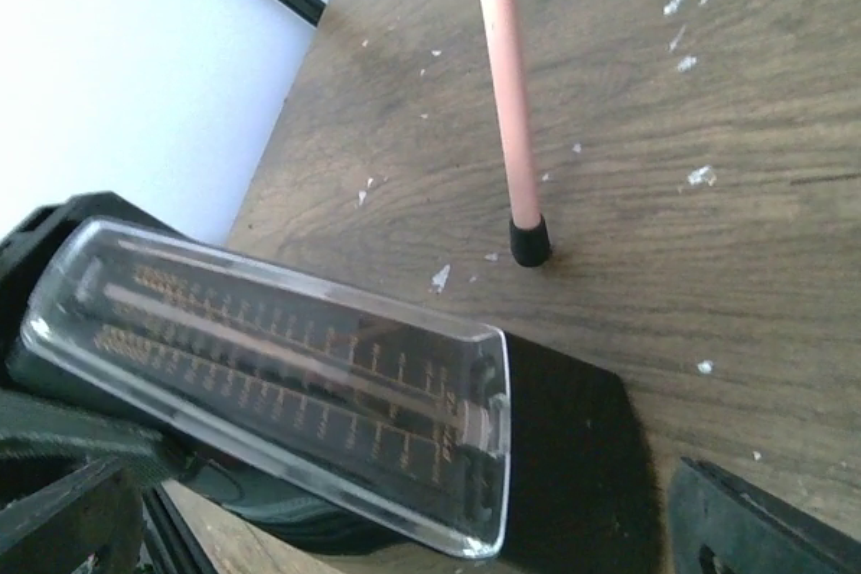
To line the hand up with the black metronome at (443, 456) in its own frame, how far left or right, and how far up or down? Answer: Right by 1.1 centimetres / down by 3.5 centimetres
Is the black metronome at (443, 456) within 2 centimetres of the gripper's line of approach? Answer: No
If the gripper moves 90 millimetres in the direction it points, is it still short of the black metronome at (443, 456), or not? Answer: No
